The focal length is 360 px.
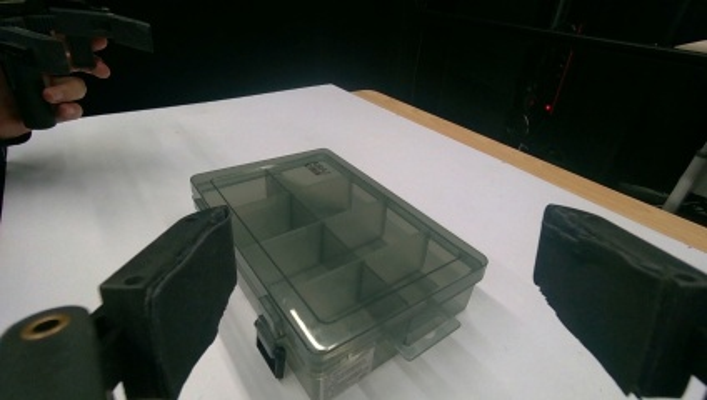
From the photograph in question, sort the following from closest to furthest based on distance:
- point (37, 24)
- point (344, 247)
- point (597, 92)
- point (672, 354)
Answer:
point (672, 354), point (344, 247), point (37, 24), point (597, 92)

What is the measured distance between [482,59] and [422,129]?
1142 millimetres

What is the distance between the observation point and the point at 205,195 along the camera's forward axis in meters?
0.272

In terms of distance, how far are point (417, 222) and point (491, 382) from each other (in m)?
0.116

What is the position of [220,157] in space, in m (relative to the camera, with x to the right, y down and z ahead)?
(-0.158, -0.051, 0.433)

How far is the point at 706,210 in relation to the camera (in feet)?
4.814

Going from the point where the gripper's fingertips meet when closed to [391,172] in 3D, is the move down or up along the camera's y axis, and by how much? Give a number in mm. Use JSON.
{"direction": "up", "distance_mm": 39}

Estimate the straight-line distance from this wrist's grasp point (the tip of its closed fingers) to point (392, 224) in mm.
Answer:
193

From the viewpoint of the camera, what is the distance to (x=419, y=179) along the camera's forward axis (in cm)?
41.7

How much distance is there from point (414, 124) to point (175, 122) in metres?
0.351

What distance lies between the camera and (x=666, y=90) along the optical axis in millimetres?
1469

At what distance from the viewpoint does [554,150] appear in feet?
6.395

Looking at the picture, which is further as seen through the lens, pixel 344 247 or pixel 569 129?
pixel 569 129

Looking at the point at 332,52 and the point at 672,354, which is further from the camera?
the point at 332,52

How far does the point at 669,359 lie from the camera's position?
6.1 centimetres

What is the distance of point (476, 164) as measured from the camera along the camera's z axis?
1.505 ft

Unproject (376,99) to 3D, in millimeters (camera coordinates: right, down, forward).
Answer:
(46, -201, 724)

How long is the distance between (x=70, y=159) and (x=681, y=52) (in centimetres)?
119.8

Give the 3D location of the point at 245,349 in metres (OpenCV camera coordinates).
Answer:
(-0.066, 0.092, 0.222)

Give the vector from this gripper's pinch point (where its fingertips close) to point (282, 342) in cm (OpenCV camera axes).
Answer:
(-4.6, 7.0, 8.1)

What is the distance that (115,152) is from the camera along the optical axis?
0.425 metres

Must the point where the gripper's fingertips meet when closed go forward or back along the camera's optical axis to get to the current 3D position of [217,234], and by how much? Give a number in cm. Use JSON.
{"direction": "back", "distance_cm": 3.2}

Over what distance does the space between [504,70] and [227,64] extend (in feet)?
3.635

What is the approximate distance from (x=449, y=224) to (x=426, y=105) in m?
1.374

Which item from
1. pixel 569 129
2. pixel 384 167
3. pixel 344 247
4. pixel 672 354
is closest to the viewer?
pixel 672 354

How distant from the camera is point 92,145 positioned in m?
0.434

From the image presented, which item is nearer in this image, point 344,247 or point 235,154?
point 344,247
